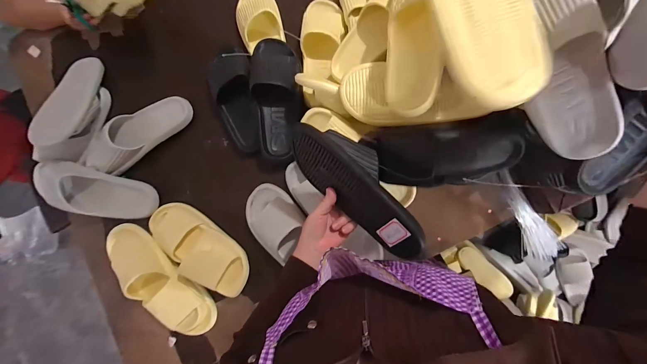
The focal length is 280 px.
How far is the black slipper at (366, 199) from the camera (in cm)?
47.2
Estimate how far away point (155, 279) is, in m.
0.58
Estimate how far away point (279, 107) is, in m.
0.58
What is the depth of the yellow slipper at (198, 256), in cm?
61.2
